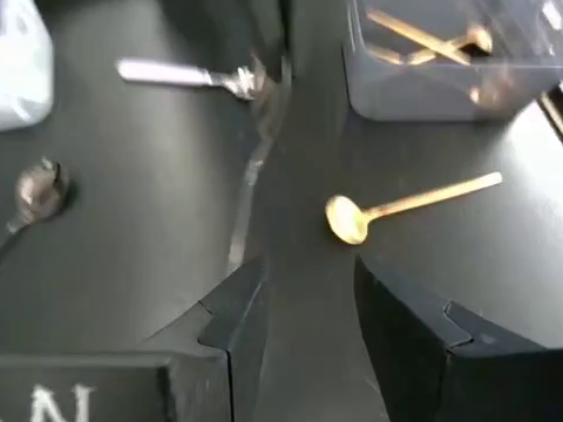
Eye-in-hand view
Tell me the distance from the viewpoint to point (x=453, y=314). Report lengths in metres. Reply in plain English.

The range from the camera to point (x=453, y=314) is 0.069 m.

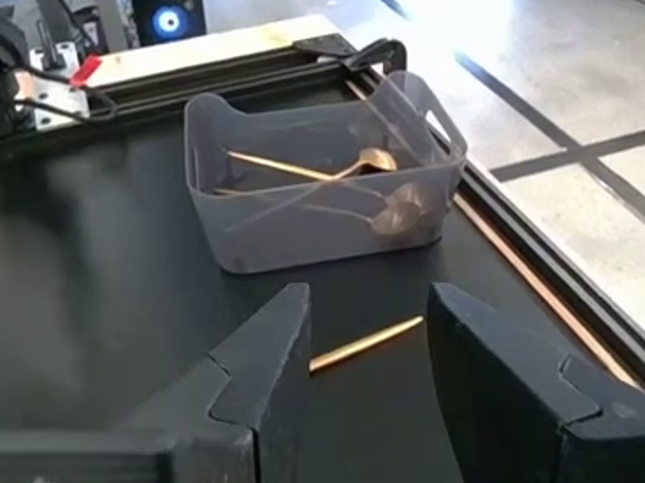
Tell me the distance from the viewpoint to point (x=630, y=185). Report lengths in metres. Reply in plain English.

The range from the camera to point (x=630, y=185) is 1.730 m.

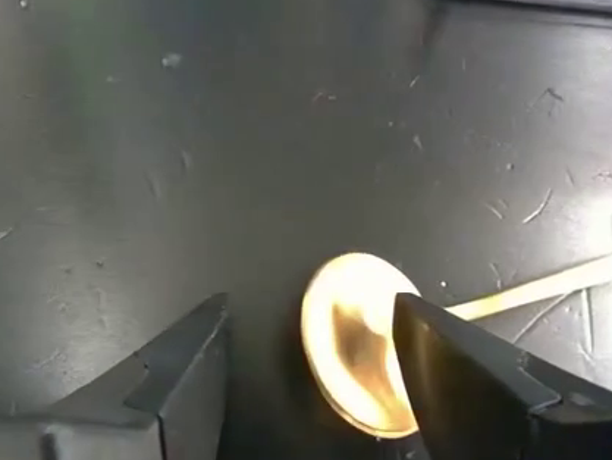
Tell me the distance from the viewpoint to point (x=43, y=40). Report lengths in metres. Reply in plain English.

The range from the camera to point (x=43, y=40) is 0.124 m.

